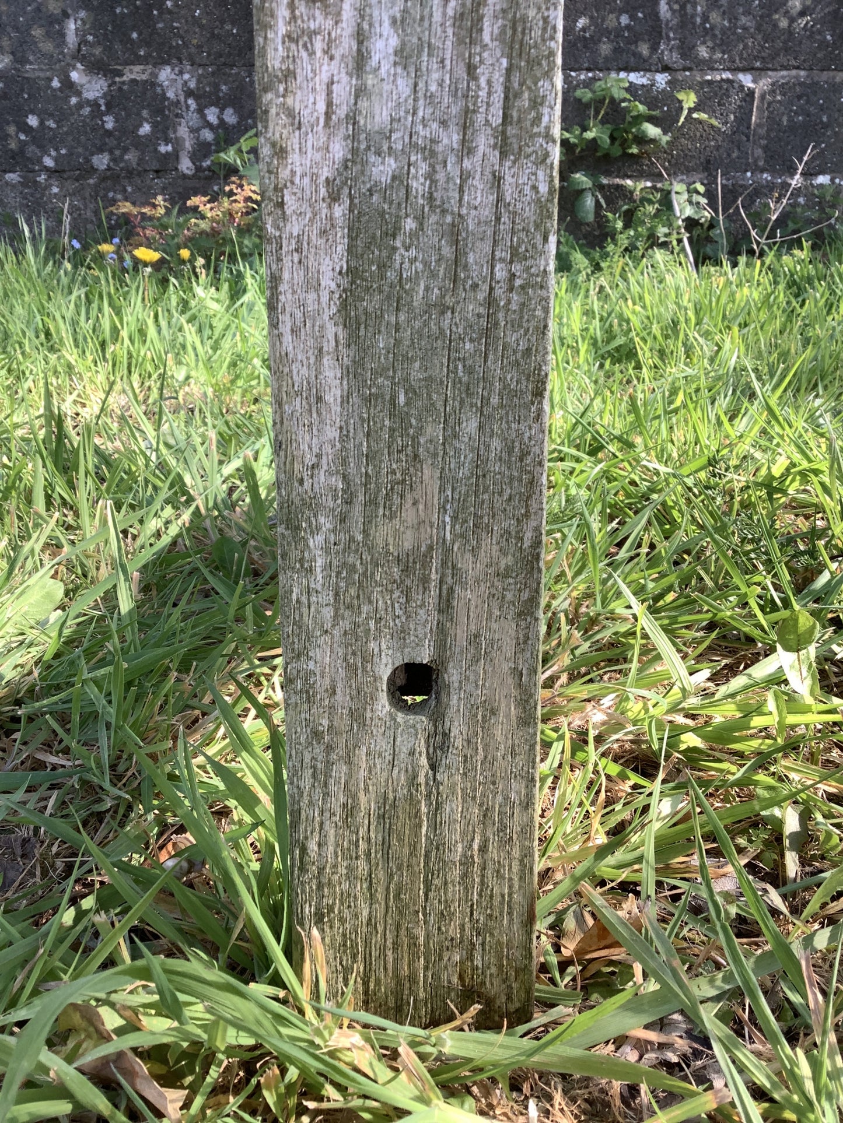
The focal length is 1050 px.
So how far is the leafy green plant at 639,141 from the concrete block at 218,109? Give it in m. Answer in a sentence.

The vector from the leafy green plant at 639,141 to the concrete block at 218,109 has a length of 0.90 metres.

